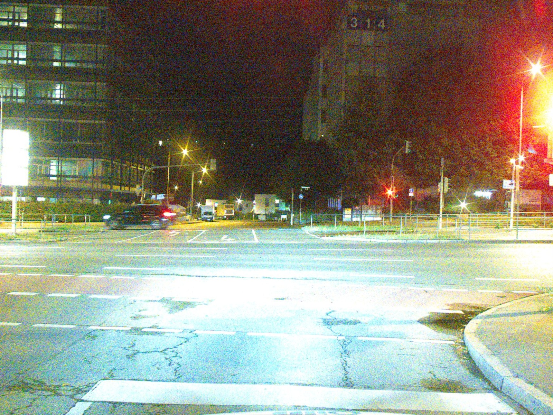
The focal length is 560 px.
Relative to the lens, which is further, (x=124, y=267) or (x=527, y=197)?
(x=527, y=197)

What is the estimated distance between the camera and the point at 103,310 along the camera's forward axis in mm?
8255

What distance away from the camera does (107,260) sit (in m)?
15.7

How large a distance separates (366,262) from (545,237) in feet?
42.6

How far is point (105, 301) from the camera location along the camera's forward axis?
908cm

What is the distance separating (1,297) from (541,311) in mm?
8590

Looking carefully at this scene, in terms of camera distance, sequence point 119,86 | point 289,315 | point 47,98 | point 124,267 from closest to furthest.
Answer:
point 289,315 → point 124,267 → point 47,98 → point 119,86

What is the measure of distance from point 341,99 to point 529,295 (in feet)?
178

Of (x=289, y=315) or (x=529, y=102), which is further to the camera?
(x=529, y=102)

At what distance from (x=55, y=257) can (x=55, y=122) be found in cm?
4683

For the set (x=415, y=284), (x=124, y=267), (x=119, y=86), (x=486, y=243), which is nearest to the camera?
(x=415, y=284)

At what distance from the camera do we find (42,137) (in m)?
58.9

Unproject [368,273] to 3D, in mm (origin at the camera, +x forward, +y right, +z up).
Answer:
(13661, 2263, -1536)

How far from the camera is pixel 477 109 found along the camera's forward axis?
171 ft

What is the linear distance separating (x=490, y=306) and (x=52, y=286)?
25.9 ft

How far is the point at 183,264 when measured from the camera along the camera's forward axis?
14933 mm

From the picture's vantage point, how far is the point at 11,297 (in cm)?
919

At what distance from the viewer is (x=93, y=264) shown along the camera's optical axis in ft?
48.0

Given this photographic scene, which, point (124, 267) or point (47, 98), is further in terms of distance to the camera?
point (47, 98)

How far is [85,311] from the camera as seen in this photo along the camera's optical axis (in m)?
8.07

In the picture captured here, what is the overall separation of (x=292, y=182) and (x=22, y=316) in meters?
52.3

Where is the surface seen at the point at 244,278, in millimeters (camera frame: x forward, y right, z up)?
(12327, -696, -1491)

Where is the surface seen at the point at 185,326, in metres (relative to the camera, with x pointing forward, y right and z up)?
(7.13, -1.16, -1.45)
